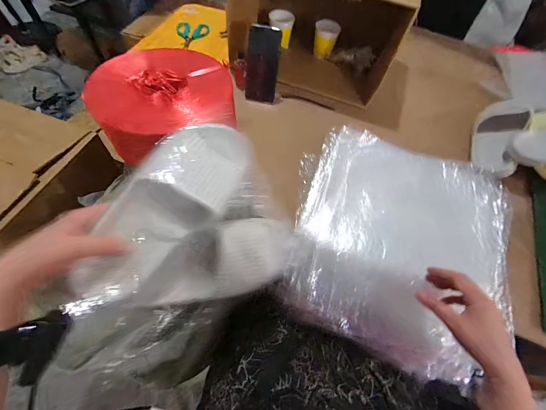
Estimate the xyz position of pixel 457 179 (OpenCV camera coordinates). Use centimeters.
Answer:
(38.2, -5.2, 55.4)

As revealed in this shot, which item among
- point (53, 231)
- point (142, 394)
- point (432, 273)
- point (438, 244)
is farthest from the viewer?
point (142, 394)

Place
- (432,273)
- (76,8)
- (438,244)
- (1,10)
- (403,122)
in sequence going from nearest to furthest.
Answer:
(432,273) < (438,244) < (403,122) < (76,8) < (1,10)

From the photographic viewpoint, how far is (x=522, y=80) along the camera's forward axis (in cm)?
82.9

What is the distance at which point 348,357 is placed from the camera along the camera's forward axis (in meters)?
0.495

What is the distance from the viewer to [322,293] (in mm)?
476

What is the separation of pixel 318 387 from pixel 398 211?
33.5 cm

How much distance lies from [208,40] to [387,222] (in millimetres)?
767

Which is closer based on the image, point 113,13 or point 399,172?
point 399,172

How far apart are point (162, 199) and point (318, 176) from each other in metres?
0.312

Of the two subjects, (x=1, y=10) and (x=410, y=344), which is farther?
(x=1, y=10)

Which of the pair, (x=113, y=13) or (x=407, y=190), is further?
(x=113, y=13)

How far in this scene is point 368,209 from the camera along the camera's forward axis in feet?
1.700

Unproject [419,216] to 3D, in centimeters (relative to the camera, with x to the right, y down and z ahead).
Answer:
(28.1, 2.1, 51.3)

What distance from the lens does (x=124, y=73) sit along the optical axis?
532 mm

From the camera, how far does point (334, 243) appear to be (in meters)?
0.477

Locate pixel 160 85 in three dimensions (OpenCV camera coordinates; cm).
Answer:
(-20.8, -22.2, 49.6)

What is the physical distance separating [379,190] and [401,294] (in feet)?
0.649

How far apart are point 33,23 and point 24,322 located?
2702mm

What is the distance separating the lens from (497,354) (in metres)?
0.337

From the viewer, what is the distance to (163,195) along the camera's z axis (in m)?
0.332

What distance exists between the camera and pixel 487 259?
0.484 m

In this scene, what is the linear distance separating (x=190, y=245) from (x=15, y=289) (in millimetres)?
174
